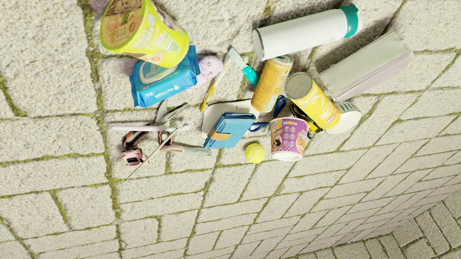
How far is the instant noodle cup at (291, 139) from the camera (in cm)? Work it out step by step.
Endpoints: (289, 117), (289, 161)
Physical size ≈ 12.2 cm
Apparent size = 161 − 117 = 44 px
Focal length ≈ 330 px
Distance = focal length × physical size ÷ apparent size = 330 × 12.2 ÷ 44 = 91.5 cm
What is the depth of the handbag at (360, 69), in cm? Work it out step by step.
Endpoints: (327, 91), (406, 43)
Physical size ≈ 22.8 cm
Apparent size = √((406 − 327)² + (91 − 43)²) = 92 px
Distance = focal length × physical size ÷ apparent size = 330 × 22.8 ÷ 92 = 81.8 cm
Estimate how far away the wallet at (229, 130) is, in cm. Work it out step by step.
Endpoints: (203, 146), (254, 115)
Physical size ≈ 15.8 cm
Apparent size = √((254 − 203)² + (146 − 115)²) = 60 px
Distance = focal length × physical size ÷ apparent size = 330 × 15.8 ÷ 60 = 86.9 cm
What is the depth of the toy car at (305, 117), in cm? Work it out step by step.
Endpoints: (290, 105), (319, 132)
Physical size ≈ 11.5 cm
Apparent size = √((319 − 290)² + (132 − 105)²) = 40 px
Distance = focal length × physical size ÷ apparent size = 330 × 11.5 ÷ 40 = 94.9 cm
